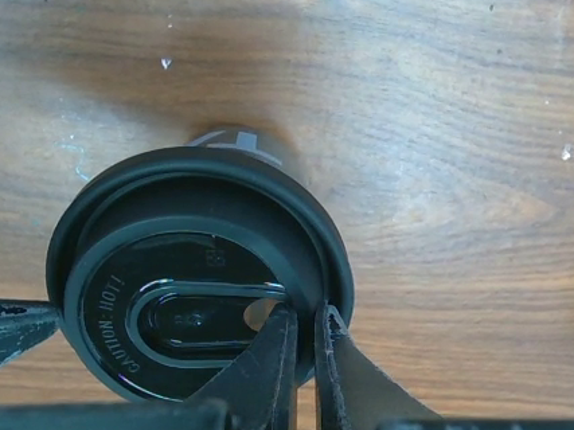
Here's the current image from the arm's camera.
the camera and pixel <436, 395> more than 10 centimetres apart? Write 1 for yes and 0 for no.
Answer: 1
Find the depth of pixel <573, 277>. [centimetres]
Answer: 27.5 centimetres
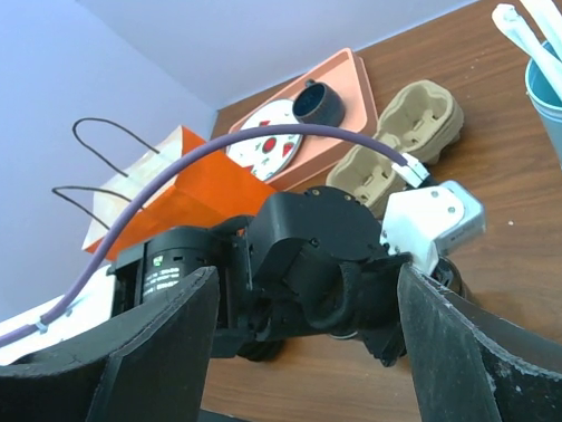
the camera and pixel <146, 305> more than 20 centimetres apart? Write 1 for yes and 0 for no.
Answer: 0
Find the depth of pixel <95, 108>. [centimetres]
Answer: 95.6 centimetres
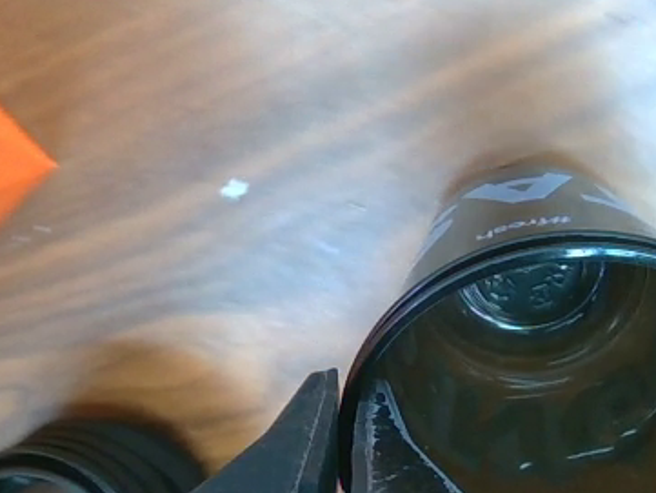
the camera and pixel <615, 90> more than 40 centimetres apart? Write 1 for yes and 0 for no.
Answer: 0
Find the depth of pixel <478, 388>. [centimetres]
Answer: 18.8 centimetres
